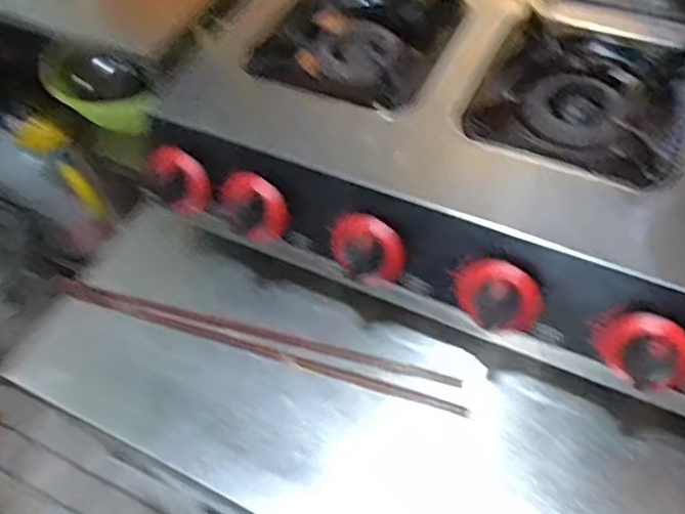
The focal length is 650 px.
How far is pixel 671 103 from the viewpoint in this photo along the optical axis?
577 millimetres

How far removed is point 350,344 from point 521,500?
7.61 inches

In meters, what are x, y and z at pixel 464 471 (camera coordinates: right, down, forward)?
(0.101, 0.177, 0.540)

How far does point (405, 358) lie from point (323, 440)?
0.103m

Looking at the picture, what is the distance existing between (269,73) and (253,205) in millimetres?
142

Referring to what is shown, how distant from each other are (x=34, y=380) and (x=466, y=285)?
0.403 metres

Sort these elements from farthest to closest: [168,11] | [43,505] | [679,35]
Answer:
[43,505], [168,11], [679,35]

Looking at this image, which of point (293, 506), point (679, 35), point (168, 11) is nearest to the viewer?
point (293, 506)

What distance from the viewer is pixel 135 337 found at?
2.058 feet

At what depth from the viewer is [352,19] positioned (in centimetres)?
66.9

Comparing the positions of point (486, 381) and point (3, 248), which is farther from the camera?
point (3, 248)

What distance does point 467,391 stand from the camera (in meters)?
0.569

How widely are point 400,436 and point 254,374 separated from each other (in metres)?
0.143

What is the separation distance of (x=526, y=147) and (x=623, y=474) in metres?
0.277

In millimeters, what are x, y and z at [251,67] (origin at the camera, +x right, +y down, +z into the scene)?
(-86, -179, 615)

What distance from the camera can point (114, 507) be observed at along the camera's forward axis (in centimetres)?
129.9

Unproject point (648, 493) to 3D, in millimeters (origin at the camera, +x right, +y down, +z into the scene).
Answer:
(243, 187, 519)

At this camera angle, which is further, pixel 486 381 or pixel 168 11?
pixel 168 11

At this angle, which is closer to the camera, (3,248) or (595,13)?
(595,13)

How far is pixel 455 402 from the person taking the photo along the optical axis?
0.564 meters

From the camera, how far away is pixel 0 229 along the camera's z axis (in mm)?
1320

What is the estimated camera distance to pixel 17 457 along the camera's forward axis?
1322 mm

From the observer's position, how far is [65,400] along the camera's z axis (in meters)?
0.594
